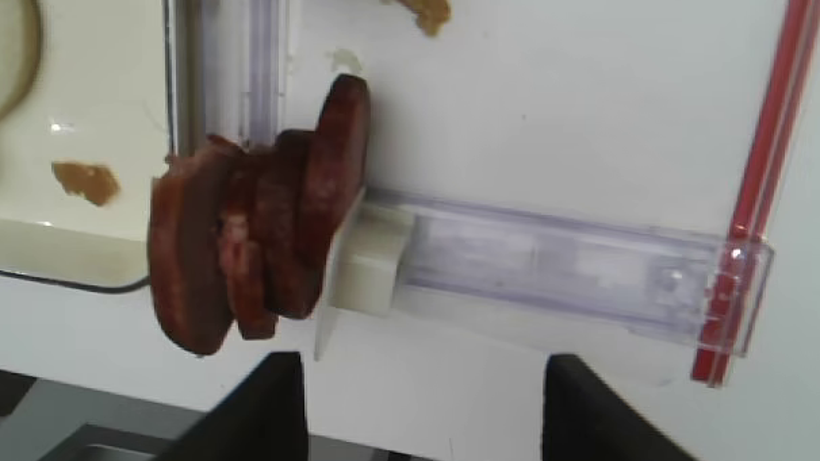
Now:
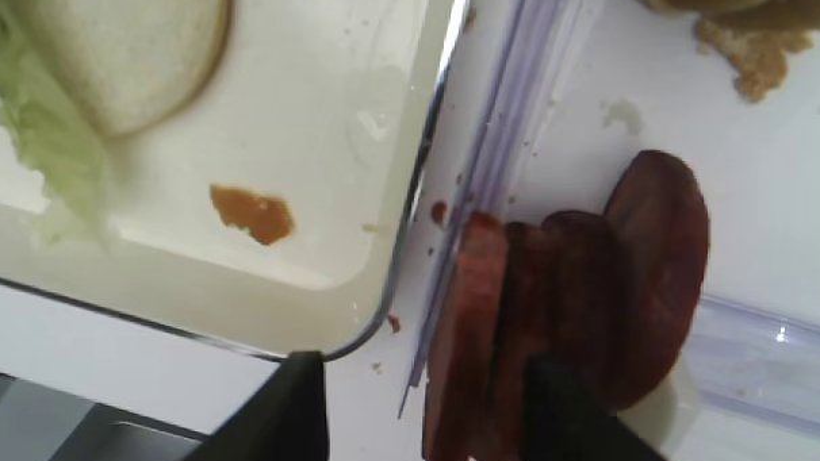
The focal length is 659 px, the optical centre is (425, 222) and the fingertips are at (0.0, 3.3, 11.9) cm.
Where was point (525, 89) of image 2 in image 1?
[265, 52]
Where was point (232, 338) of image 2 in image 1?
[68, 278]
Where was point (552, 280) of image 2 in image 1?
[257, 172]
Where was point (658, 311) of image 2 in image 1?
[316, 177]
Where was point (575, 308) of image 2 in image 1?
[267, 187]
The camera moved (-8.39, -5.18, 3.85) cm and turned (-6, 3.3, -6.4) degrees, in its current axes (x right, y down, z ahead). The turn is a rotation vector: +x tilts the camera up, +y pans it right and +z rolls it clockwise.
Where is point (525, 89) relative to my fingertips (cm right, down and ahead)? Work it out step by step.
Same point in image 1: (265, 52)
Lens distortion: small
Without the rotation = (265, 52) rotated by (6, -3.3, 6.4) degrees = (243, -47)
Shift in x = 243 - 525 = -282 px
Pixels from centre = 243 - 425 = -182 px
Depth = (focal length × move right - pixels from centre × move ahead) / shift = (659 × (-8.39) - (-182) × 3.85) / (-282) = (-5529.01 - (-700.7)) / (-282) = -4828.31 / (-282) = 17.1 cm
Right of the camera = (x - centre x) × depth / focal length = (525 - 425) × 17.1 / 659 = 2.6 cm
Down from the camera = (y - centre y) × depth / focal length = (89 - 222) × 17.1 / 659 = -3.5 cm
From the fingertips = (right, down, depth) - fingertips = (2.6, -3.5, 17.1) - (0.0, 3.3, 11.9) = (2.6, -6.8, 5.2) cm
Would closing now pinch that exact spot? no
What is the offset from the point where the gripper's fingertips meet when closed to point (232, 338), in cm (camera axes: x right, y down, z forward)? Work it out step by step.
Same point in image 1: (68, 278)
Lens distortion: small
Without the rotation = (68, 278) rotated by (6, -3.3, 6.4) degrees = (17, 166)
Shift in x = 17 - 232 = -215 px
Pixels from centre = 17 - 425 = -408 px
Depth = (focal length × move right - pixels from centre × move ahead) / shift = (659 × (-8.39) - (-408) × 3.85) / (-215) = (-5529.01 - (-1570.8)) / (-215) = -3958.21 / (-215) = 18.4 cm
Right of the camera = (x - centre x) × depth / focal length = (232 - 425) × 18.4 / 659 = -5.4 cm
Down from the camera = (y - centre y) × depth / focal length = (338 - 222) × 18.4 / 659 = 3.2 cm
From the fingertips = (right, down, depth) - fingertips = (-5.4, 3.2, 18.4) - (0.0, 3.3, 11.9) = (-5.4, -0.1, 6.5) cm
Would closing now pinch that exact spot? no
